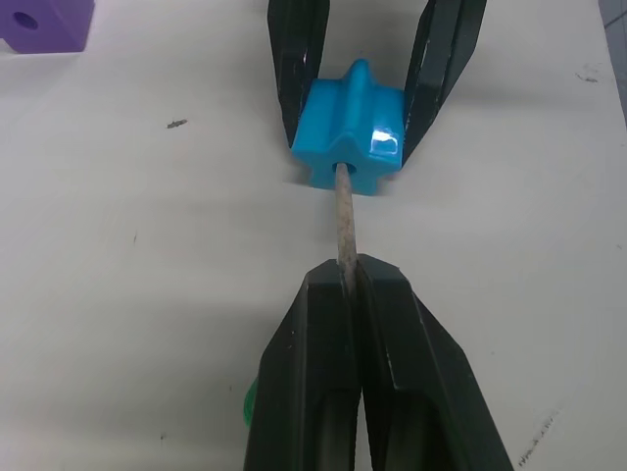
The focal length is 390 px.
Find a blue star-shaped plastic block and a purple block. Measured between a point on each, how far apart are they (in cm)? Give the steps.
Blue star-shaped plastic block: at (351, 118), depth ≈ 10.9 cm
Purple block: at (35, 26), depth ≈ 14.9 cm
Offset in the image plane ≈ 12.9 cm
Depth offset = 14.9 - 10.9 = 4.0 cm
Distance = √(offset in the image plane² + depth offset²) = √(12.9² + 4.0²) = 13.5 cm
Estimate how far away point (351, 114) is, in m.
0.109
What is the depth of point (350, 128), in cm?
10.7
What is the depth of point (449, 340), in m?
0.066
